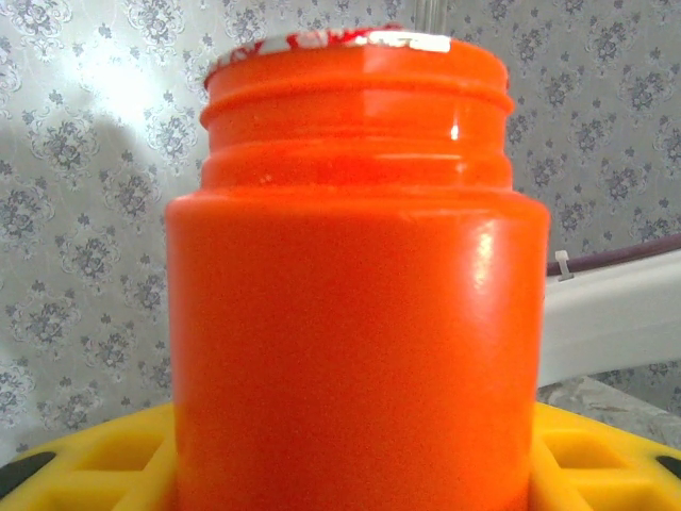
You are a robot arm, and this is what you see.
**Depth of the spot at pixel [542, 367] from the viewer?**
230 mm.

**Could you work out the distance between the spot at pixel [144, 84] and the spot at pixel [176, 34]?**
72 mm.

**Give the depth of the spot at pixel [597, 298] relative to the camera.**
211 mm.

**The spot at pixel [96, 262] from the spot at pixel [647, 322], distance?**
534 mm.

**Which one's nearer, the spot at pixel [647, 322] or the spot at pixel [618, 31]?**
The spot at pixel [647, 322].

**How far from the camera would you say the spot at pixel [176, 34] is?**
490 mm.

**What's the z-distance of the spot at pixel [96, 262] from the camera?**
495 mm.

